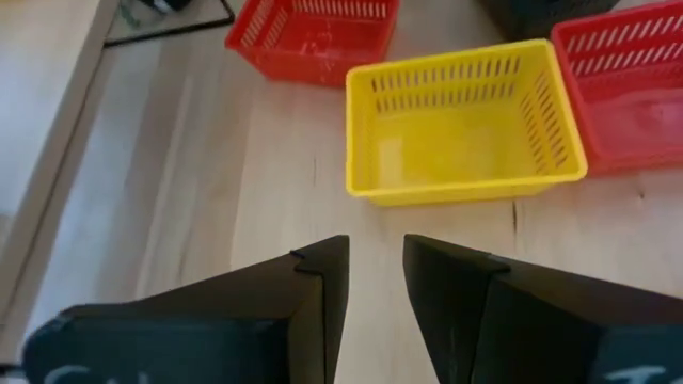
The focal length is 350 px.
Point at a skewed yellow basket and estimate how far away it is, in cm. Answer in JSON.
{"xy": [461, 126], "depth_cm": 31.0}
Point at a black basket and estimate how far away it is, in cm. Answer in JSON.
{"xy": [525, 17], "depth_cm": 27.6}
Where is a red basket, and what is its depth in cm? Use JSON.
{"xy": [620, 47], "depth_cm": 27.1}
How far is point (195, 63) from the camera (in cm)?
43.0
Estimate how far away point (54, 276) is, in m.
0.339
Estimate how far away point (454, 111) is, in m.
0.315
